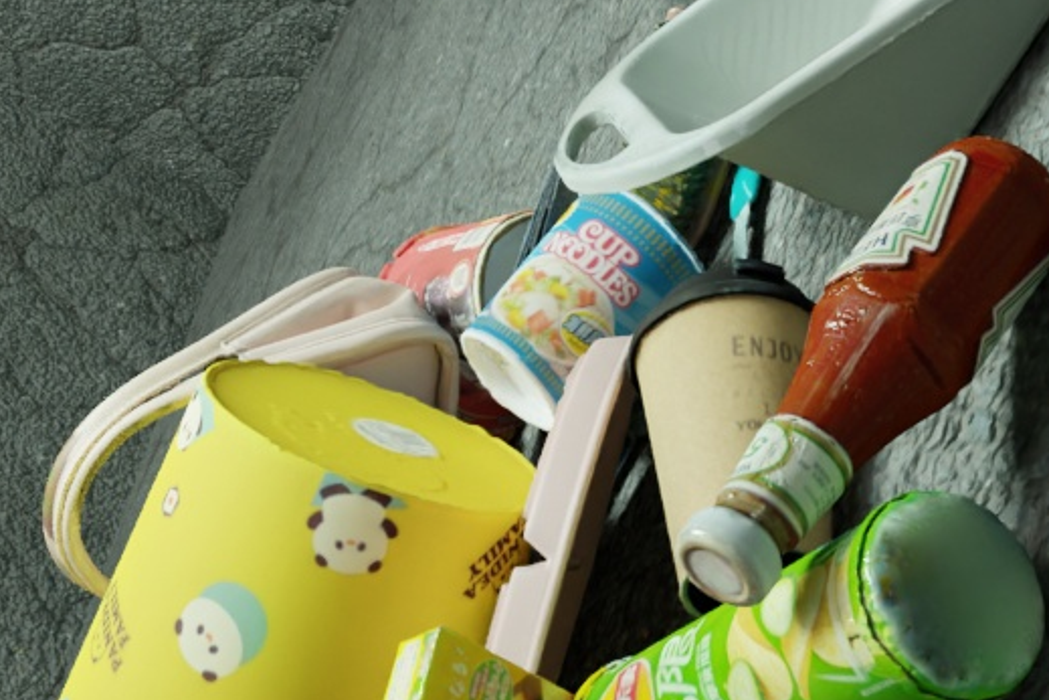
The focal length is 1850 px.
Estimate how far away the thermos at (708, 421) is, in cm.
77.5
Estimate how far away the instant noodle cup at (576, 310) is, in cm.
97.8
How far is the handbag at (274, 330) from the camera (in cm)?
104.7
